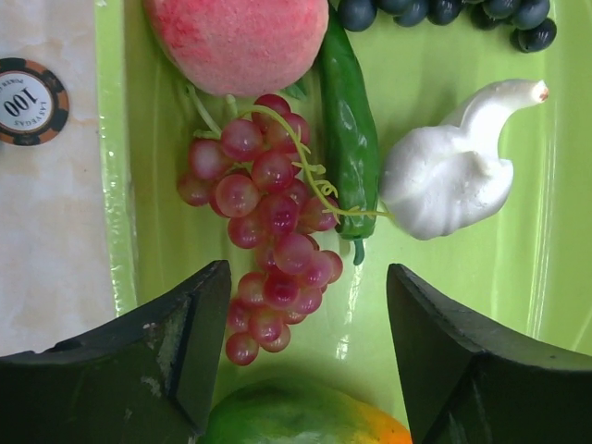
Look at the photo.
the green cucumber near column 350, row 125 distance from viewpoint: 197 mm.
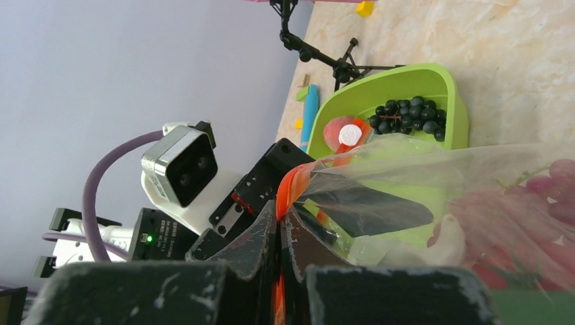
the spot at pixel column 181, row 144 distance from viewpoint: 189 mm.
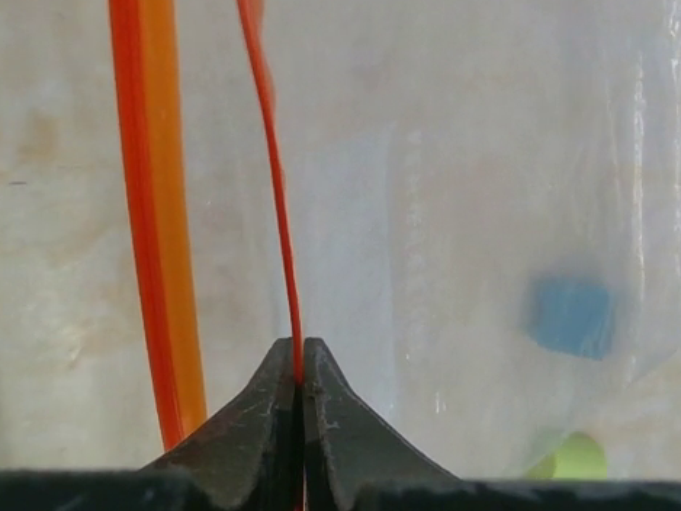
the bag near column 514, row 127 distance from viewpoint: 293 mm.
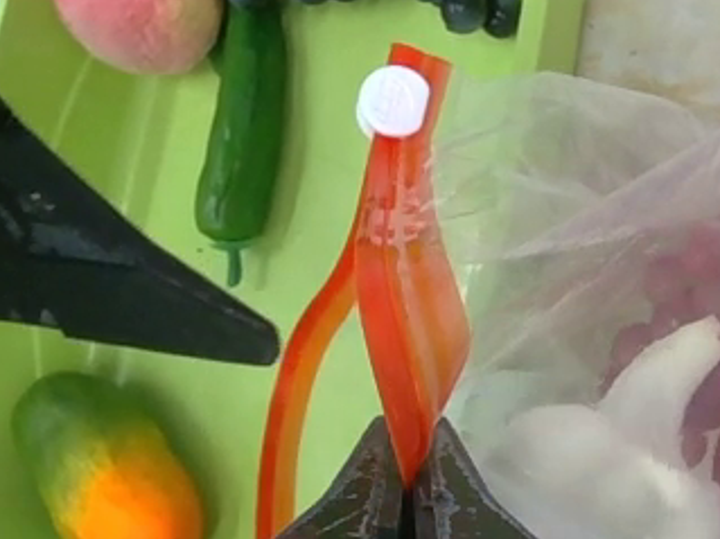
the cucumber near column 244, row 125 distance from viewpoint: 436 mm.
